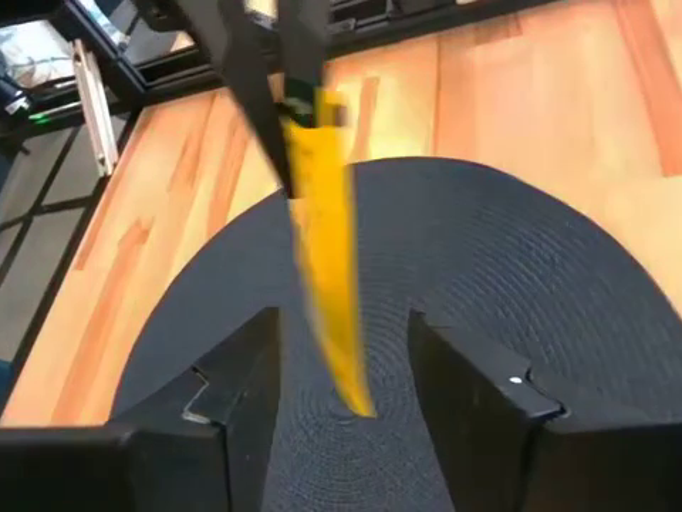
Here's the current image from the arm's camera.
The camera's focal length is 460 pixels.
- Camera distance of the point at <310, 71>? No need to be exact. Tell me briefly.
- I'd say 11 centimetres.
- Taking 3.7 centimetres as the threshold, is the point at <252, 332> beyond it from the camera? (Y/N)
- Y.
- Is the point at <239, 64> in front of the point at <100, 59>, as seen from the camera? (Y/N)
- Y.
- Depth estimate for the point at <149, 66>, please. No need to be exact. Tell me briefly.
- I'd say 56 centimetres.
- How far are the point at <252, 332> and the point at <239, 64> from each other? No need to be exact. Tell me briefly.
- Roughly 7 centimetres in a straight line.
